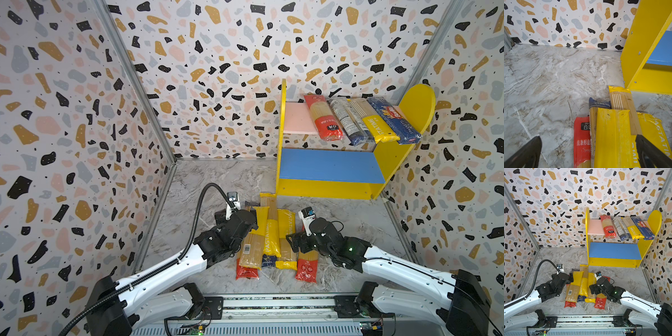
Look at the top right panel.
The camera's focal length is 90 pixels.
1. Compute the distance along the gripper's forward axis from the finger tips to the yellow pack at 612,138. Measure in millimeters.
82 millimeters.
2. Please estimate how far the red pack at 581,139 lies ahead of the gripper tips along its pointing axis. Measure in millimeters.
105 millimeters.
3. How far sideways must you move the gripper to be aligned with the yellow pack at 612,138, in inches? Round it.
2 inches right.
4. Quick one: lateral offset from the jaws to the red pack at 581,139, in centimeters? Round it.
2 centimeters left.
